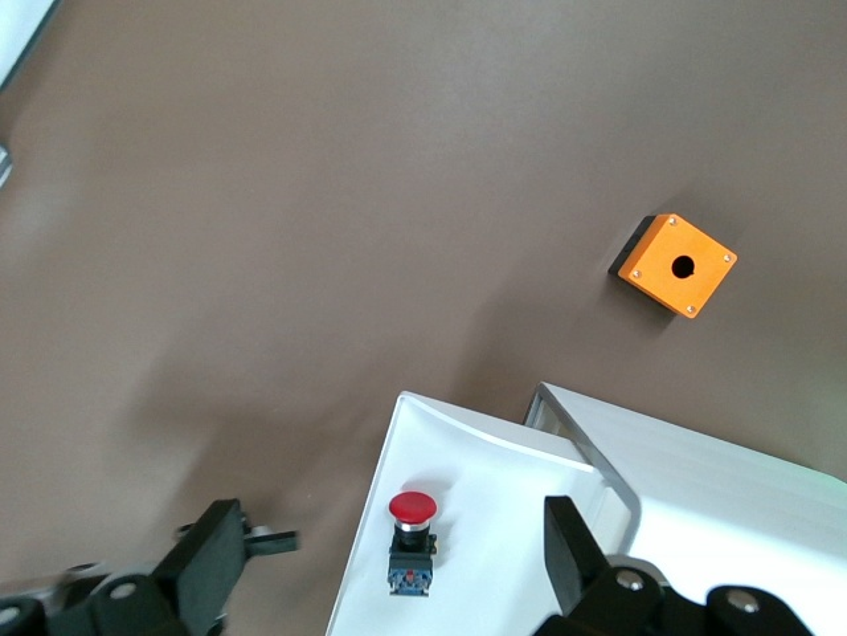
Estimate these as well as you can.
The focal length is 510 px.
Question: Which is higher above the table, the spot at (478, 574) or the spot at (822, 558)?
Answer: the spot at (822, 558)

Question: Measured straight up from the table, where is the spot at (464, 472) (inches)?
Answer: 6.0 in

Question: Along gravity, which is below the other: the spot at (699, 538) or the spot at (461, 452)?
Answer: the spot at (461, 452)

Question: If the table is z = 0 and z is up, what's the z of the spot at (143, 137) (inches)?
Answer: 0.0 in

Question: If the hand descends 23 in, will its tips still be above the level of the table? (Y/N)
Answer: N

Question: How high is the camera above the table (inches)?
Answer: 21.7 in

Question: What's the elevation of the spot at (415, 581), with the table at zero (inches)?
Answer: 7.1 in

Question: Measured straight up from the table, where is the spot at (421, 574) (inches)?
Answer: 7.1 in

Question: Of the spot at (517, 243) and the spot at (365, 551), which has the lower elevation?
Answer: the spot at (517, 243)

